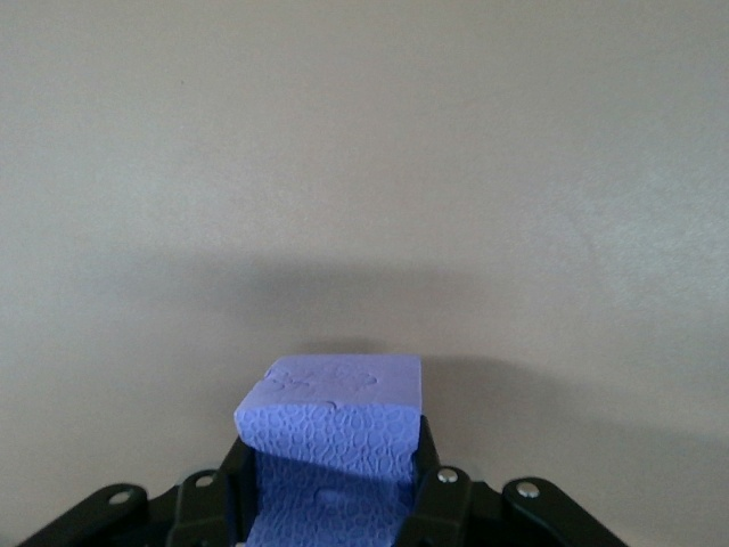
quick check: the surface at (x=601, y=345) or the surface at (x=414, y=410) closer to cam? The surface at (x=414, y=410)
quick check: the surface at (x=529, y=301) or the surface at (x=378, y=467) closer to cam? The surface at (x=378, y=467)
quick check: the surface at (x=650, y=389) or the surface at (x=296, y=246) closer to cam? The surface at (x=650, y=389)
